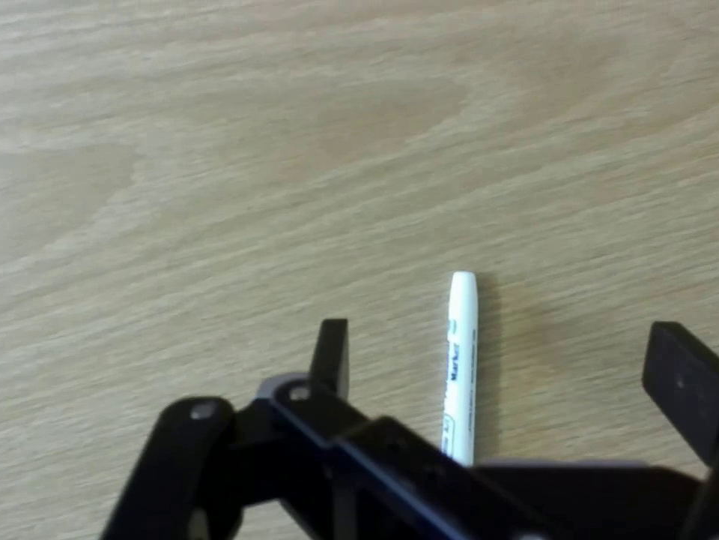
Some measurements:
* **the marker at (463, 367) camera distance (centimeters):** 21
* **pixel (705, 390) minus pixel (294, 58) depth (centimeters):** -9
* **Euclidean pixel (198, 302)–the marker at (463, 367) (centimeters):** 11
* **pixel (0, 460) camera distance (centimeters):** 22
